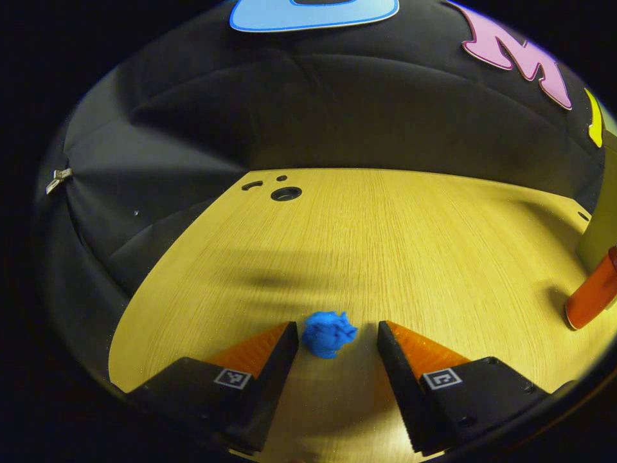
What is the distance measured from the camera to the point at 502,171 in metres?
0.305

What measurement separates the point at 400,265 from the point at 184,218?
1.616ft

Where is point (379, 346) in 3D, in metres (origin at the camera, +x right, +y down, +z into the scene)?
(0.051, 0.099, 0.127)

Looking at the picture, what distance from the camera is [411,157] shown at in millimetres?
365

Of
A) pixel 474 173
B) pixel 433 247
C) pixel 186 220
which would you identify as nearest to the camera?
pixel 433 247

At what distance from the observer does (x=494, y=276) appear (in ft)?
0.523

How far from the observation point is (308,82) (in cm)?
26.5

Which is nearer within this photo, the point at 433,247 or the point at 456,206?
the point at 433,247

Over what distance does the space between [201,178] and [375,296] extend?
0.459 metres

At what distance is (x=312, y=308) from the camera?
17.4 cm

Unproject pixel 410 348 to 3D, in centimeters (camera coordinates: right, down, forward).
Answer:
(5.5, 7.6, 8.8)

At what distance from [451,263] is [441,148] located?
290mm

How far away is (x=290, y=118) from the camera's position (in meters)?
0.330

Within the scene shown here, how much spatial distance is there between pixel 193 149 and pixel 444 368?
54.2 centimetres

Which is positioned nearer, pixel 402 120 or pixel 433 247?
pixel 433 247

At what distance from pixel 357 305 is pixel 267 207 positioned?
0.232 m

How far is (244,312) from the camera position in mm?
176

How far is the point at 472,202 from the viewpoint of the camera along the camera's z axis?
0.949 feet

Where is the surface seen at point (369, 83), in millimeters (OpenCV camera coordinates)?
(90, -284, 248)

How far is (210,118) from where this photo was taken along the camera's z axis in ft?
1.082

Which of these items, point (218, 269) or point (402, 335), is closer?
point (402, 335)

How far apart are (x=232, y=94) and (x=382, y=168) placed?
14.12 inches

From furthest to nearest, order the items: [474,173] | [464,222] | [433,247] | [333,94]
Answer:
[474,173]
[333,94]
[464,222]
[433,247]
